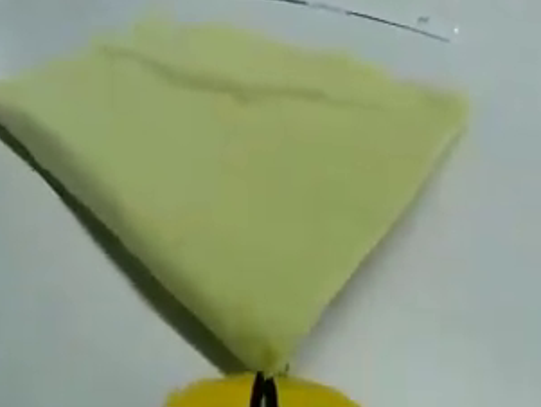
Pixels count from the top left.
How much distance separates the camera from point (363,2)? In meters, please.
0.402
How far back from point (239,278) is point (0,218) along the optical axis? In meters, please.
0.042
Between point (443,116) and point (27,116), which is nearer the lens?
point (443,116)
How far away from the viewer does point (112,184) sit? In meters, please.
0.185
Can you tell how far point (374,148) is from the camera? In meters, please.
0.191
